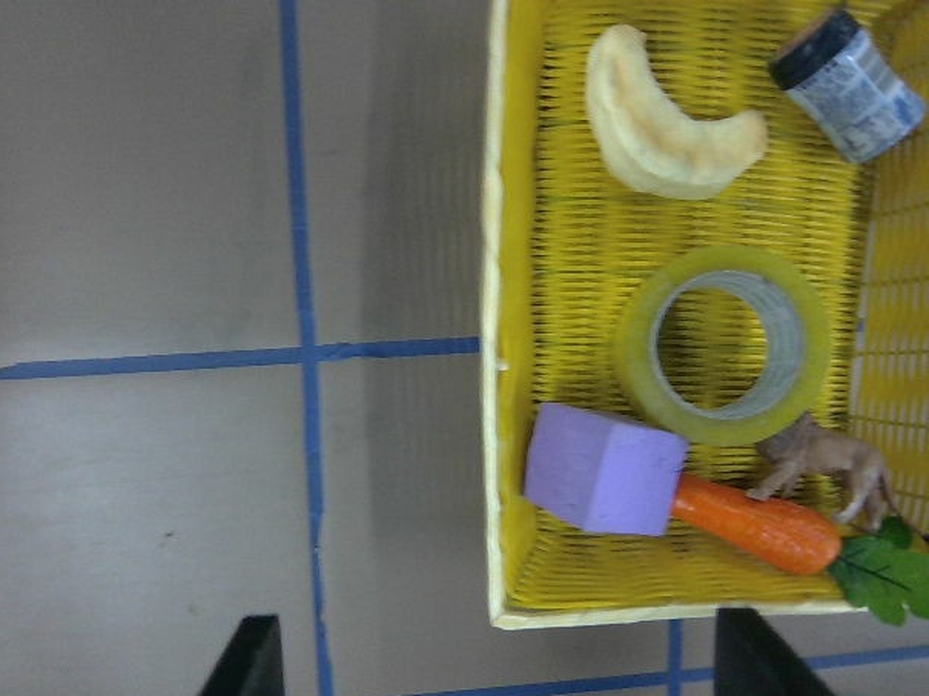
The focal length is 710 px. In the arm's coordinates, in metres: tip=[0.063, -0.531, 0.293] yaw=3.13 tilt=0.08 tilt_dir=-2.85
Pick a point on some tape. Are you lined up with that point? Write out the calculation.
Tape: pixel (760, 277)
Spot straight below the gripper: (429, 426)
Error right in the picture ≈ 0.180 m
Error up in the picture ≈ 0.085 m
Picture right, in the arm's axes = (cos(yaw), sin(yaw)) = (cos(3.13), sin(3.13)) = (-1.000, 0.012)
Picture up, in the arm's axes = (-sin(yaw), cos(yaw)) = (-0.012, -1.000)
Move = error right · picture right + error up · picture up = 0.180 · (-1.000, 0.012) + 0.085 · (-0.012, -1.000) = (-0.181, -0.083) m
Goal = tip + move = (0.063, -0.531) + (-0.181, -0.083) = (-0.118, -0.614) m
Distance to move = √((-0.181)² + (-0.083)²) = 0.199 m
Lined up (within 0.02 m)? 0.199 ≥ 0.02, so no
